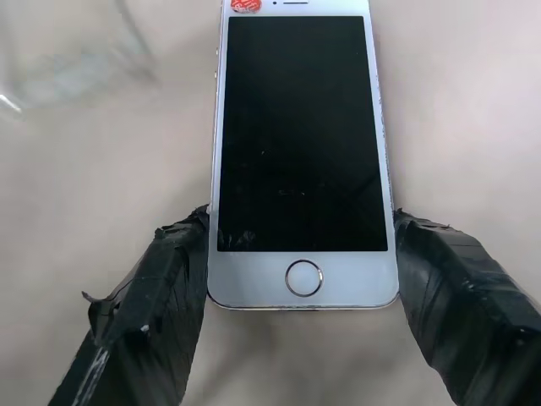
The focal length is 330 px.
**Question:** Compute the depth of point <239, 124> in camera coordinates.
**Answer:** Roughly 10.8 cm.

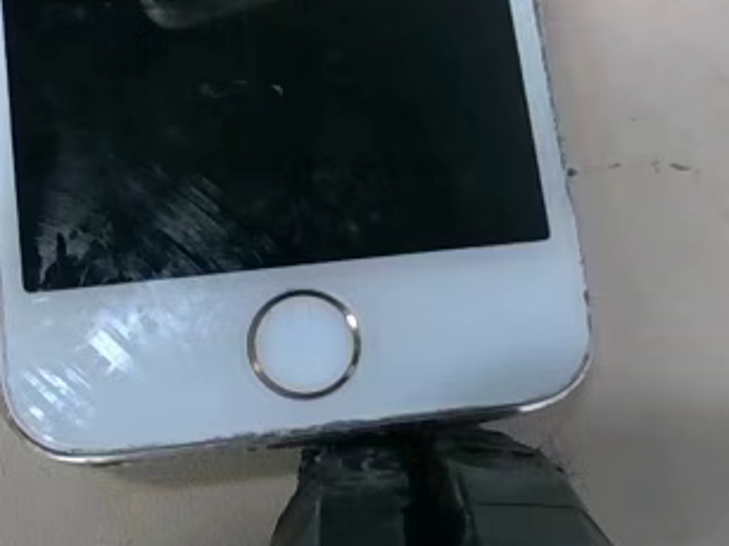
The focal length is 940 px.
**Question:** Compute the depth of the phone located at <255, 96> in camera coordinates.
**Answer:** Roughly 9.2 cm.

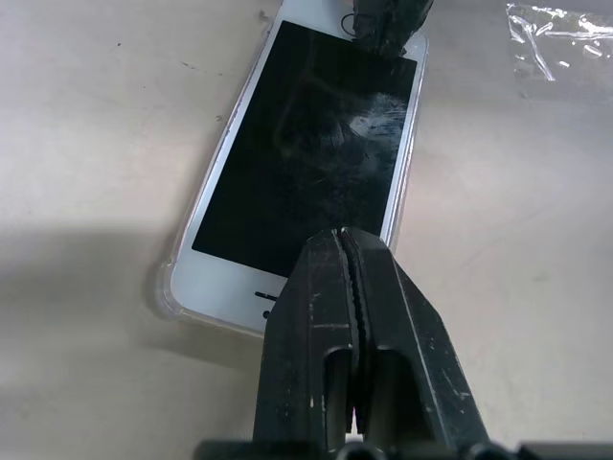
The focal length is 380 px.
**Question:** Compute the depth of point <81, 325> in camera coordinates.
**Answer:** Roughly 9.0 cm.

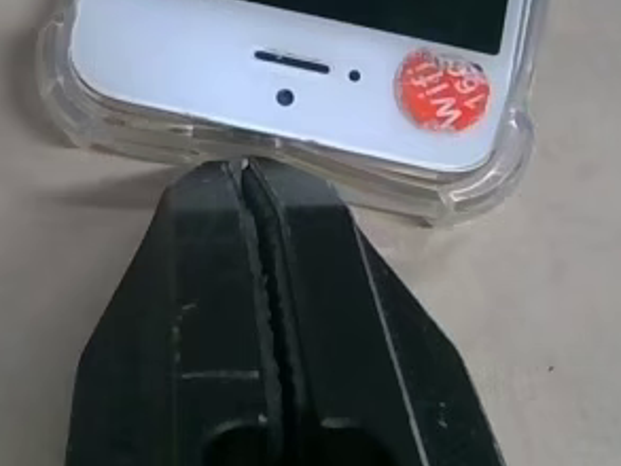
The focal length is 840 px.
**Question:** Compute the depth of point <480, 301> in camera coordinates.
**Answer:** Roughly 11.3 cm.

